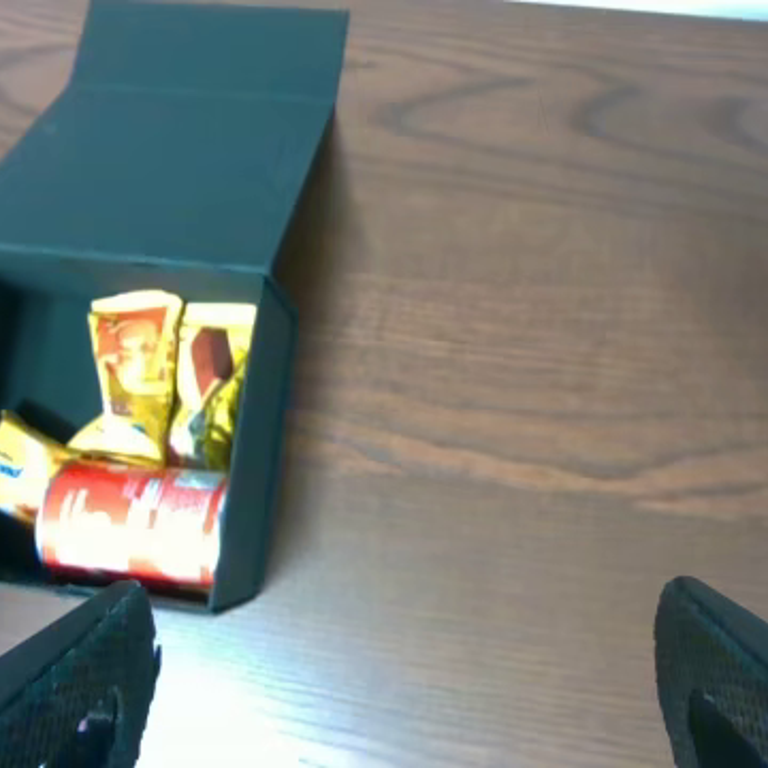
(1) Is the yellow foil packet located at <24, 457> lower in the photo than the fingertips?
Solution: no
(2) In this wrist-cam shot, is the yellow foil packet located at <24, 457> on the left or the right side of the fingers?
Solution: left
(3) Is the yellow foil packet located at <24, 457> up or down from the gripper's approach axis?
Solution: down
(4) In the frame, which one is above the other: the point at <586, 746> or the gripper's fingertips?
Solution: the gripper's fingertips
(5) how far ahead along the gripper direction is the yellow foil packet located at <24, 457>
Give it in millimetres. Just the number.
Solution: 291
